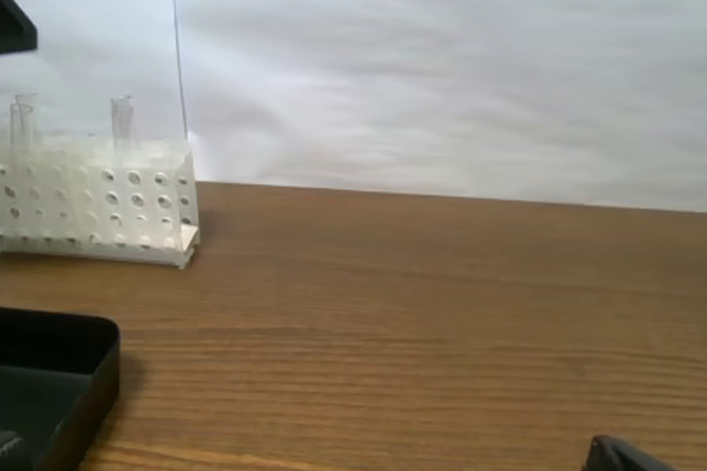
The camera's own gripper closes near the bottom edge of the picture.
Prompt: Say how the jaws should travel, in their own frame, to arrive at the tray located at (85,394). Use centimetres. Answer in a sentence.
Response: In the end effector's own frame, reaching the tray located at (85,394) takes a move of 11.7 cm left, 10.9 cm down and 15.6 cm forward.

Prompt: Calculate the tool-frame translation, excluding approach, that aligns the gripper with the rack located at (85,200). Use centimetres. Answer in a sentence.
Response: The in-plane displacement from the gripper axis to the rack located at (85,200) amounts to 18.6 cm left and 7.5 cm down.

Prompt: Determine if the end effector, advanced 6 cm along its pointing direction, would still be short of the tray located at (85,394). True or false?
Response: true

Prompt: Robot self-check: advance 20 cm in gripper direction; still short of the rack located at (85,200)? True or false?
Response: true

